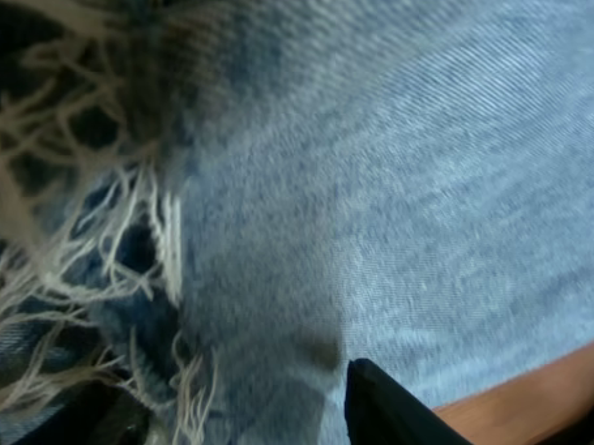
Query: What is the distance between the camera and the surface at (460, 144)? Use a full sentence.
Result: From the viewpoint of this photo, the surface at (460, 144) is 10.3 cm away.
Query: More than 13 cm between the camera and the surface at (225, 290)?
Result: no
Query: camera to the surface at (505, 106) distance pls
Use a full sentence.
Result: Measured from the camera, the surface at (505, 106) is 10.8 cm away.
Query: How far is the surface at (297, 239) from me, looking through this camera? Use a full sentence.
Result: Looking through the camera, the surface at (297, 239) is about 9.1 cm away.
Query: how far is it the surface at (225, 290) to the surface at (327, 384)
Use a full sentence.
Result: In the real scene, the surface at (225, 290) and the surface at (327, 384) are separated by 3.7 cm, point to point.
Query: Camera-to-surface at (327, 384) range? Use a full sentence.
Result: Seen from the camera, the surface at (327, 384) lies at a depth of 10.5 cm.
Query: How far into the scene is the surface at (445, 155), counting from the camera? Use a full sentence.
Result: The estimated depth of the surface at (445, 155) from the camera is 10.2 cm.
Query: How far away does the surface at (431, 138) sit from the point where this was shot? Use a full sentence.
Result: In camera coordinates, the surface at (431, 138) has a depth of 9.8 cm.
